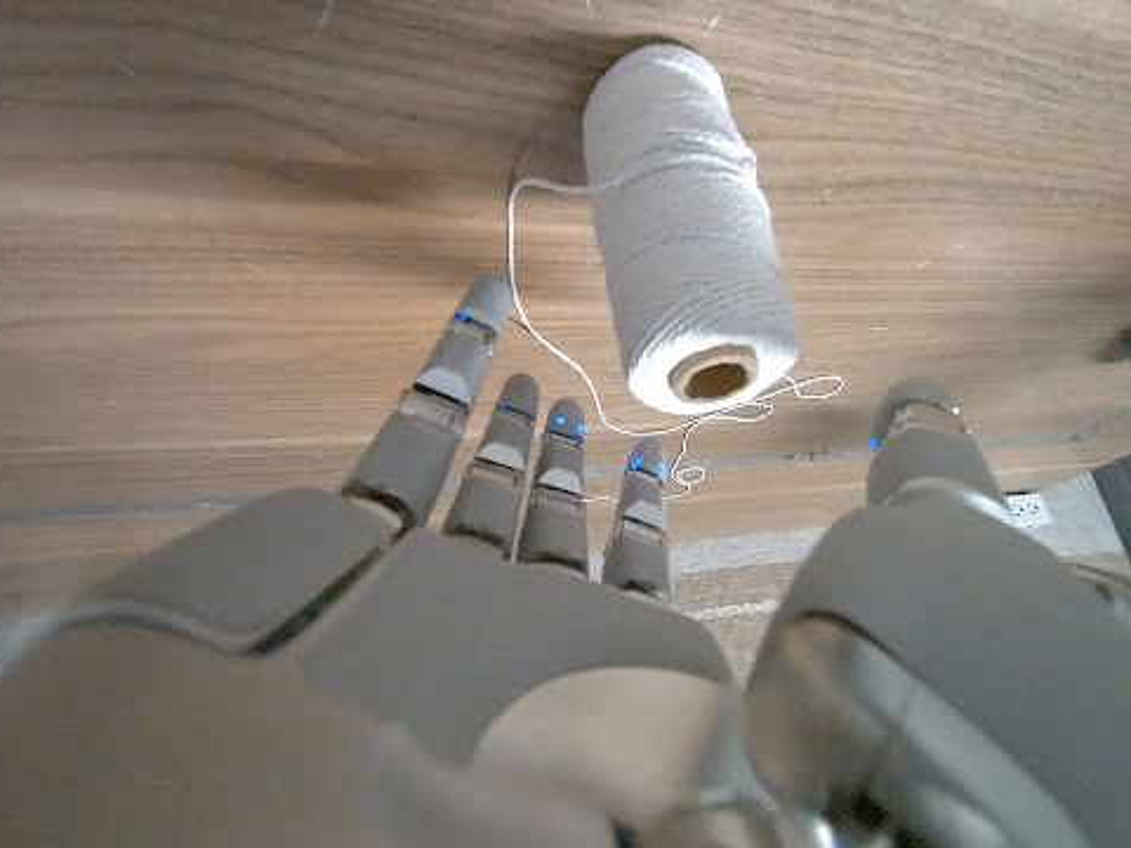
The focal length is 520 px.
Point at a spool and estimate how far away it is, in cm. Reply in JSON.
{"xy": [703, 307], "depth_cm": 13.8}
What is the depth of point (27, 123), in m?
0.156
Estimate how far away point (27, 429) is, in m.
0.284
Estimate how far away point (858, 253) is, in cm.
27.2
